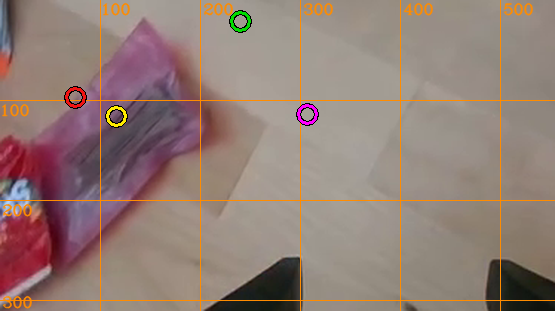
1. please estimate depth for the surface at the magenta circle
207 mm
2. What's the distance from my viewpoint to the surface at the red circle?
260 mm
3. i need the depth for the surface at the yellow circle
244 mm
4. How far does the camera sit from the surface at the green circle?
226 mm
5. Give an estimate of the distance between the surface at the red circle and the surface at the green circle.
96 mm
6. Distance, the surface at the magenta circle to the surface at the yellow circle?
96 mm
